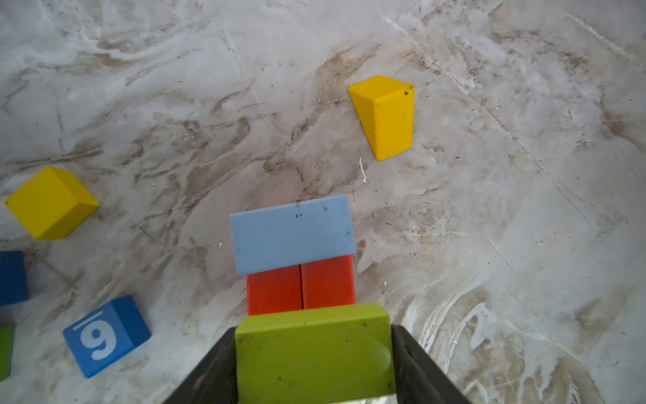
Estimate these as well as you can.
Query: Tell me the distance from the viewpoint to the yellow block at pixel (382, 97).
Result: about 14 centimetres
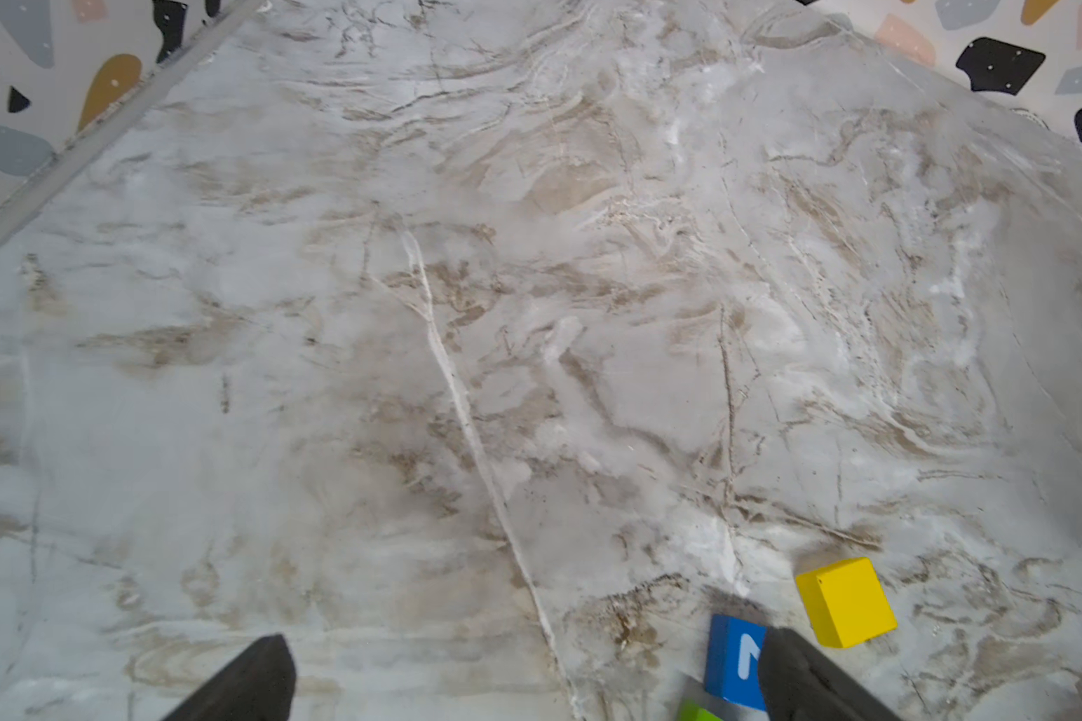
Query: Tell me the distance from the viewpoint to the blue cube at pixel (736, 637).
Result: about 20 centimetres
